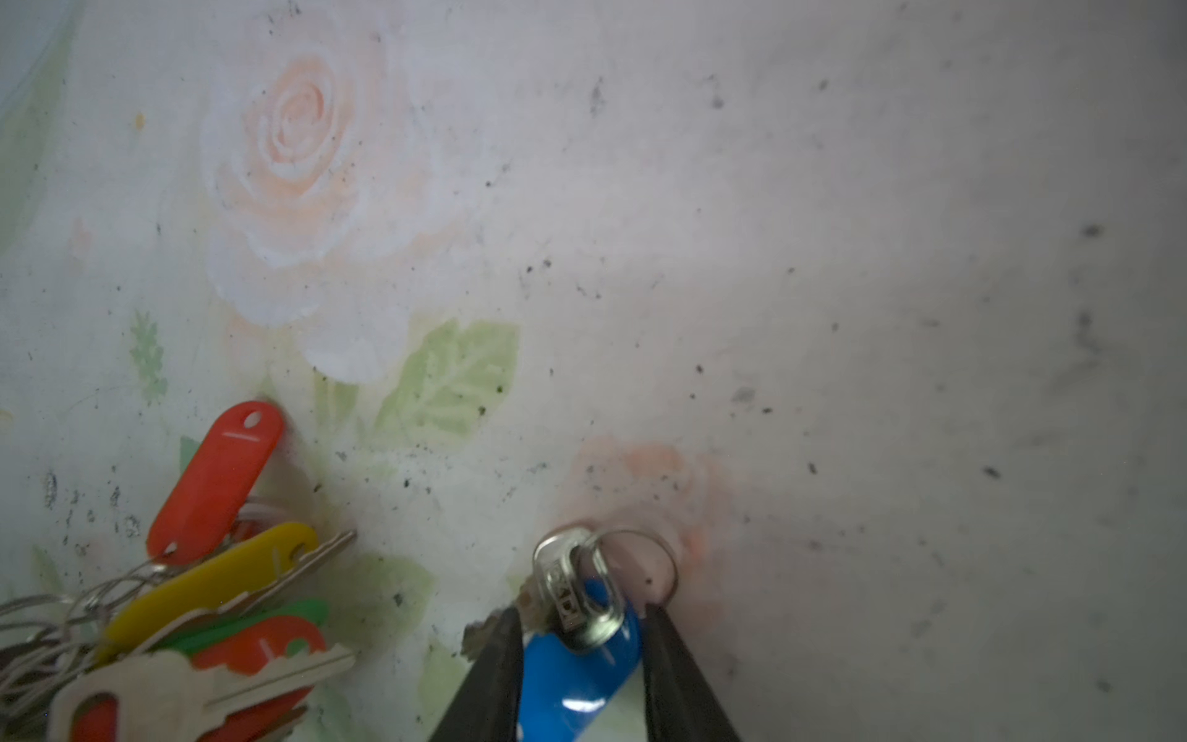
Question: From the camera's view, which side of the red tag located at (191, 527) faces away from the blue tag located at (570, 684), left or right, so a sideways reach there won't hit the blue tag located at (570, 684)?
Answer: Left.

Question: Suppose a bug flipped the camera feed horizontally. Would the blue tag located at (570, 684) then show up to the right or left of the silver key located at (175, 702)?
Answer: Left.

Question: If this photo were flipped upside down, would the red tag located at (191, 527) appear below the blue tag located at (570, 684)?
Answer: Yes.

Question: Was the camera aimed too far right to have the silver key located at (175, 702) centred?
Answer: Yes.

